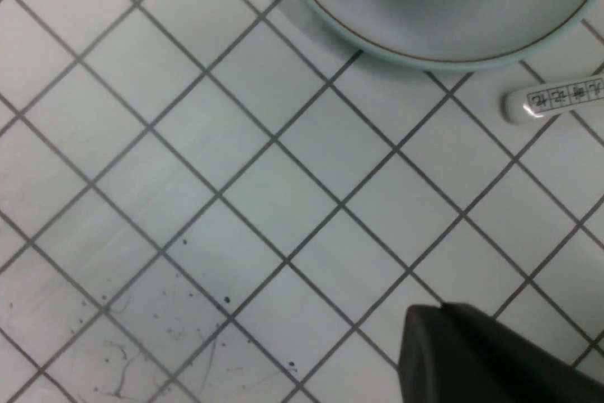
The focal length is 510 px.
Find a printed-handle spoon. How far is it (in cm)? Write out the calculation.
Position in the image: (553, 101)
Opposite edges: (551, 83), (557, 114)
Size in pixels = sqrt((557 - 551)**2 + (114 - 83)**2) = 32 px
True size ~ 1.6 cm
Distance from the camera = focal length * true size / size in pixels = 510 * 1.6 / 32 = 25.5 cm
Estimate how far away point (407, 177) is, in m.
0.26
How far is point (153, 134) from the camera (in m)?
0.25
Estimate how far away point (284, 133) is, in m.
0.26
